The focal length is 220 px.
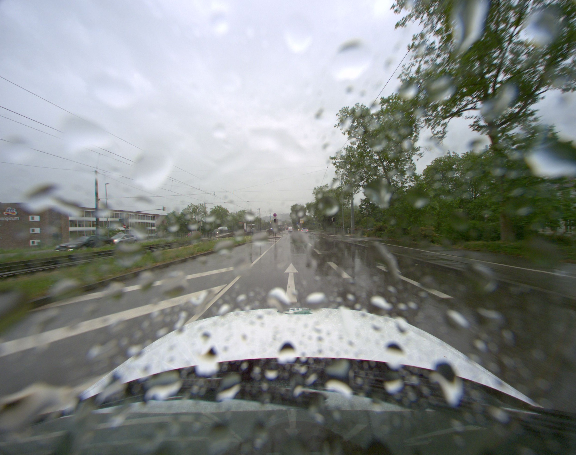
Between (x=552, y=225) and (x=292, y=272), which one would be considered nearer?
(x=292, y=272)

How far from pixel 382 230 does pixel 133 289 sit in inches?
891

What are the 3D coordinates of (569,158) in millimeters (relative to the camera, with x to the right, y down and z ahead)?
(11345, -2748, 8800)

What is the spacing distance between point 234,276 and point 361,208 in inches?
1638

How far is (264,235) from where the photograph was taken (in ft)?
115

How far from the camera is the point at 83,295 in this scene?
207 inches

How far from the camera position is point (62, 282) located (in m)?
5.71

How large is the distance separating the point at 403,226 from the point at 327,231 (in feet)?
144

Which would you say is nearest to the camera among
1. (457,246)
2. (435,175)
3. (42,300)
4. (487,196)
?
(42,300)

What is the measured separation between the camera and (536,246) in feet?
26.5

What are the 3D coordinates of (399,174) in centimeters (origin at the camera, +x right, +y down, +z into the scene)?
(979, -466, 1964)

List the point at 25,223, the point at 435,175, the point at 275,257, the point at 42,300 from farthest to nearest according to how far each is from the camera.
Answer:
the point at 25,223, the point at 435,175, the point at 275,257, the point at 42,300

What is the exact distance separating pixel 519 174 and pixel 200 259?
15.7 metres

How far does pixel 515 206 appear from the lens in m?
10.1

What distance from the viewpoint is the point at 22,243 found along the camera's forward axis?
72.5 m

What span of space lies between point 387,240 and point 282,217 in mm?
20885

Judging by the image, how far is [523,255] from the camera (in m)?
8.39

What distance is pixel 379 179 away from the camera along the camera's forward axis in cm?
2128

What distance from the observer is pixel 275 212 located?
38.0 m

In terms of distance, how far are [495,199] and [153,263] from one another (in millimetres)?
15080

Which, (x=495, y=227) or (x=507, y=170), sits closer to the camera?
(x=507, y=170)

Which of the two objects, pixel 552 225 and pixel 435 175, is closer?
pixel 552 225

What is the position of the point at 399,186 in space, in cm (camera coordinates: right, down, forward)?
(981, -360, 1965)
